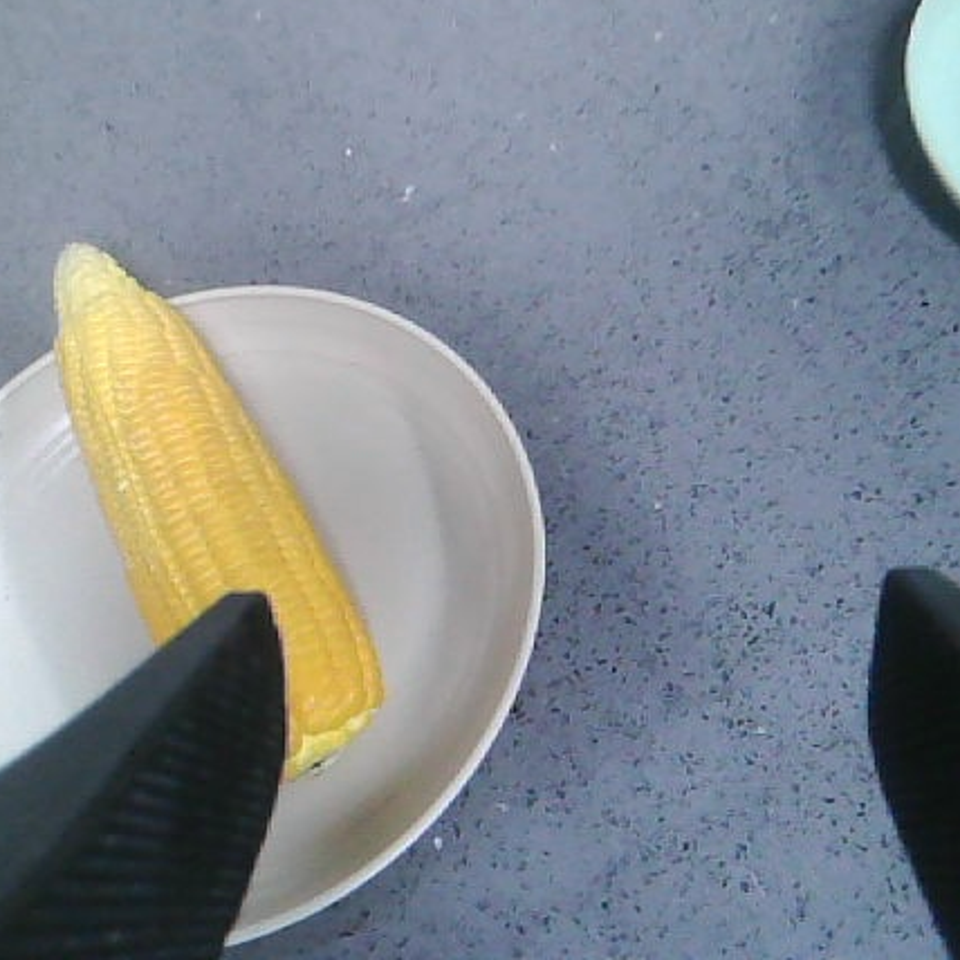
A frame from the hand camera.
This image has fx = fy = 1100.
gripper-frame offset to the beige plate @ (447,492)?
left by 3.8 centimetres, then down by 9.0 centimetres, then forward by 20.8 centimetres

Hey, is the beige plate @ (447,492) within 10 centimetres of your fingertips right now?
no

